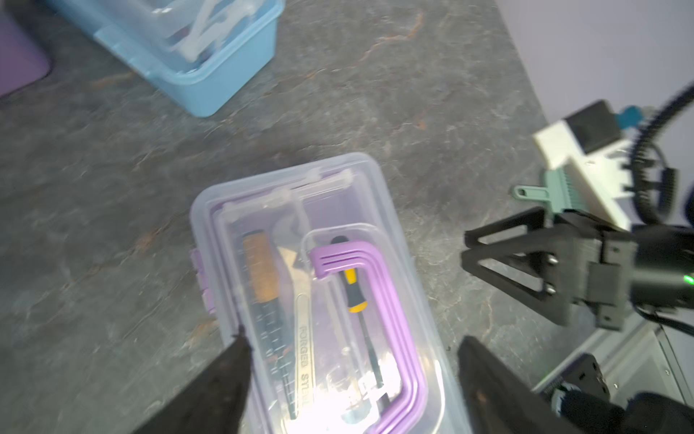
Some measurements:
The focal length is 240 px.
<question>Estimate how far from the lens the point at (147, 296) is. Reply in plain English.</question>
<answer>About 236 millimetres.</answer>
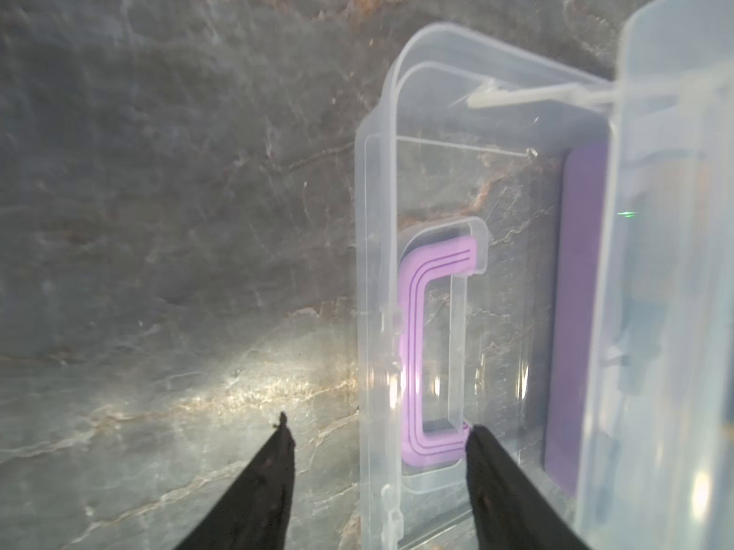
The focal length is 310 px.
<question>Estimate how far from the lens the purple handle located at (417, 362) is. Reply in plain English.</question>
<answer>About 185 millimetres.</answer>
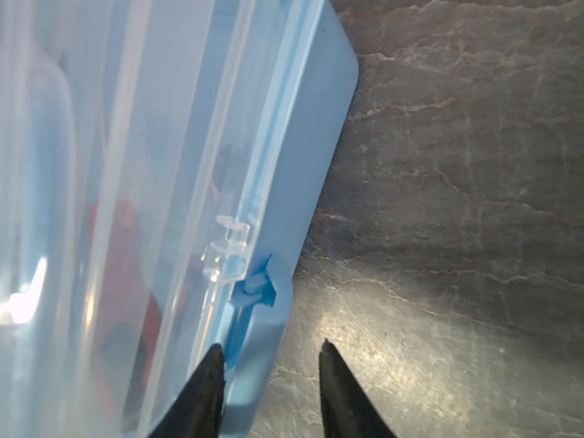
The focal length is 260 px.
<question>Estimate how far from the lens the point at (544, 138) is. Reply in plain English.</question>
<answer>About 108 millimetres.</answer>
